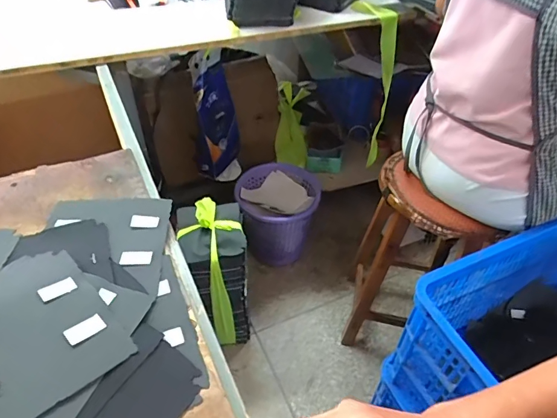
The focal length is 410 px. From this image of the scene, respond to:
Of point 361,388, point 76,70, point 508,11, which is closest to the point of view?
point 508,11

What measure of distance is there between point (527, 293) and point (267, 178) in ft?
2.917

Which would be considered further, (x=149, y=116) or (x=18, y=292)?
(x=149, y=116)

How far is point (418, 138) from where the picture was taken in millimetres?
875

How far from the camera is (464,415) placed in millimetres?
267

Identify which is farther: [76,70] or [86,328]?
[76,70]

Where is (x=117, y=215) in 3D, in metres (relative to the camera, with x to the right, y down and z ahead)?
(-0.231, 0.010, 0.596)

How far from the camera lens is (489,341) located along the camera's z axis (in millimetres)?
922

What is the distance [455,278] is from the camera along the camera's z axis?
0.764 m

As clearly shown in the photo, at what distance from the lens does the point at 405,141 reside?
0.946 meters

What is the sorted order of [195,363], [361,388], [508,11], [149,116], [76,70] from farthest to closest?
[149,116]
[361,388]
[76,70]
[508,11]
[195,363]

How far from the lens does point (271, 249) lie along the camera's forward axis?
148.0 centimetres

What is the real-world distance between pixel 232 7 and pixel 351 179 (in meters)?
0.799

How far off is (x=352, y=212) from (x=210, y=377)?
1.207m

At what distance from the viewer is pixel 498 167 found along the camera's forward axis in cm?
73.3

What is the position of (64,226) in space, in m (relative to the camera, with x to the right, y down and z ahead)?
(-0.299, 0.025, 0.578)

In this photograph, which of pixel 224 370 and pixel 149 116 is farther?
pixel 149 116

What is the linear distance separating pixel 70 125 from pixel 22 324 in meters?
0.811

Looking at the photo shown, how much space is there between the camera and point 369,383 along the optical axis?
1229 millimetres

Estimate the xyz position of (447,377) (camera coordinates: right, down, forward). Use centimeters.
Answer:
(28.5, 28.4, 69.8)

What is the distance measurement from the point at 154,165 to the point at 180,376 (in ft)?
4.368

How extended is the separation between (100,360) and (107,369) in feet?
0.041

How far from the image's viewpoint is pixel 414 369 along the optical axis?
31.22 inches
